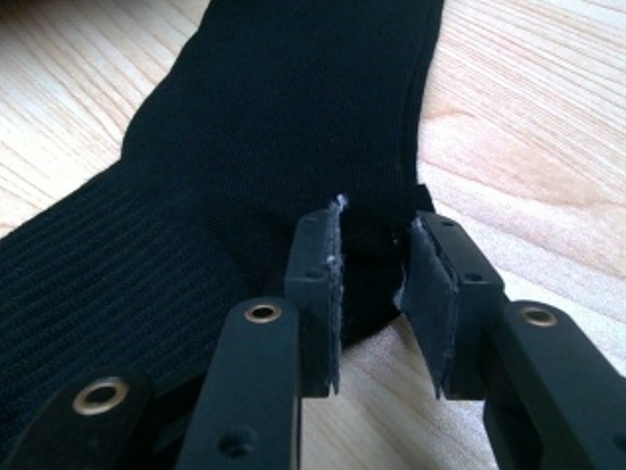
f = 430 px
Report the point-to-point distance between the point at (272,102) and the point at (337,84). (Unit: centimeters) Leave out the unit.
2.2

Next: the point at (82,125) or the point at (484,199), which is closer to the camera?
point at (484,199)

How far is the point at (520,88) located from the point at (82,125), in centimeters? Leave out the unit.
14.9

